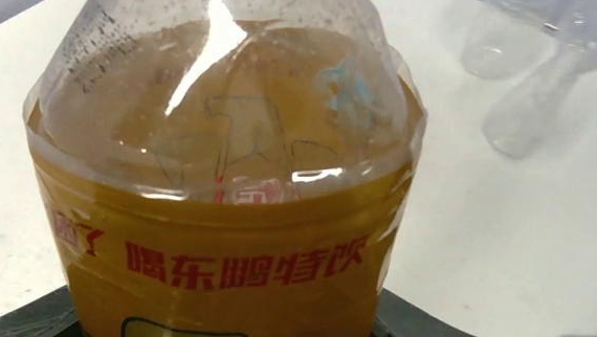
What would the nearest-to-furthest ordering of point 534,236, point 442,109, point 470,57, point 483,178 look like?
point 534,236 < point 483,178 < point 442,109 < point 470,57

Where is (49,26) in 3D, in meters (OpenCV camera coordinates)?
(-0.307, -0.176, 0.540)

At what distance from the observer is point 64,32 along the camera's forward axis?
0.536 metres

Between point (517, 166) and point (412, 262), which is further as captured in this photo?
point (517, 166)

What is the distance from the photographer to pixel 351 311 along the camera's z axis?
7.4cm

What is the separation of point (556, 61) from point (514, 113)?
0.086 metres

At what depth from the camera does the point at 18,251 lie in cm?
37.6

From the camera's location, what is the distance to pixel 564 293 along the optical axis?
409mm

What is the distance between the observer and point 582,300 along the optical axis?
16.01 inches

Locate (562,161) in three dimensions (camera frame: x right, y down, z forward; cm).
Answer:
(26.8, -0.6, 49.2)

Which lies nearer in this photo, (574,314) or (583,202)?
(574,314)

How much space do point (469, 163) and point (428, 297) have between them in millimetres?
155

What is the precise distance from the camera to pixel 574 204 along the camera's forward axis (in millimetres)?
463

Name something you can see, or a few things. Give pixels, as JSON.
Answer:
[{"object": "amber bottle", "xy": [228, 290]}, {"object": "clear bottle", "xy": [543, 100]}]

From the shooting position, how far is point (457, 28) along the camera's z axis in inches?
23.47

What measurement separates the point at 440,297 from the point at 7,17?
23.63 inches

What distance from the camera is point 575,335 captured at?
0.389 m

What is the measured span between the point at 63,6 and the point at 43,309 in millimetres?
589
